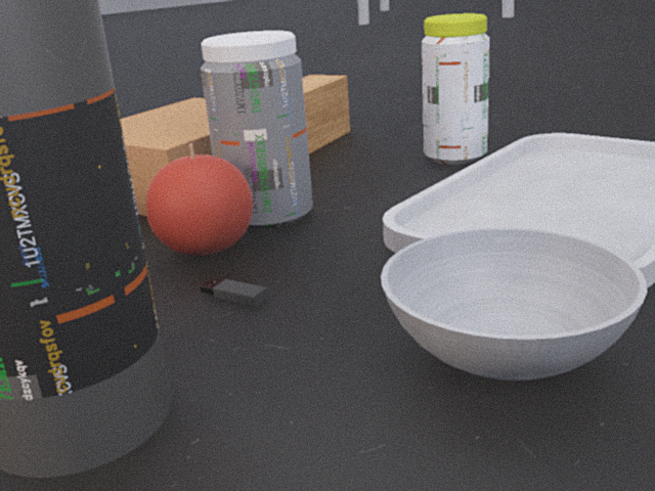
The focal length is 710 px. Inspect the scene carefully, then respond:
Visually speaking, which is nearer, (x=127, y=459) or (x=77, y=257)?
(x=77, y=257)

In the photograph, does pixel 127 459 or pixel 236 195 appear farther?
pixel 236 195

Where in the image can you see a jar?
(455, 88)

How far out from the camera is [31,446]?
30.2cm

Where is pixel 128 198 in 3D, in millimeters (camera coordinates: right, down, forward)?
(-84, -20, 303)

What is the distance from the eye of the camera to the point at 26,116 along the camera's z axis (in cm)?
25.5

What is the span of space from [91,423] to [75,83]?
0.14 metres

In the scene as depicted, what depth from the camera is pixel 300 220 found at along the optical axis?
0.58m

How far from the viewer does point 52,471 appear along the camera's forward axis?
0.31 metres

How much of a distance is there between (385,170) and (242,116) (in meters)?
0.20

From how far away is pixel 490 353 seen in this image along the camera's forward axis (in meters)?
0.31

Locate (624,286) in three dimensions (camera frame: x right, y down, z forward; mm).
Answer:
(150, 21, 361)

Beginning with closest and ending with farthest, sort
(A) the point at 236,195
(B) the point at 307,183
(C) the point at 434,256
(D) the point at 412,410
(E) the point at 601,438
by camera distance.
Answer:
(E) the point at 601,438 → (D) the point at 412,410 → (C) the point at 434,256 → (A) the point at 236,195 → (B) the point at 307,183

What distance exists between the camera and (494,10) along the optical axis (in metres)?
2.03

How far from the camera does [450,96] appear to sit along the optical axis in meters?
0.66

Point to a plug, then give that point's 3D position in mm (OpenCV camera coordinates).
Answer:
(235, 292), at (-57, 29, 446)

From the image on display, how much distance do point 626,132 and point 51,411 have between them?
2.146 ft

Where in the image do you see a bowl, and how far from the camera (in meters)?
(513, 299), 0.409 meters

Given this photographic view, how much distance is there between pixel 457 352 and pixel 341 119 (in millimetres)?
531

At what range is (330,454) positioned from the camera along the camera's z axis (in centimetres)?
30.9

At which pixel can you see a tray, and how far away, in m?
(546, 195), 0.582 m
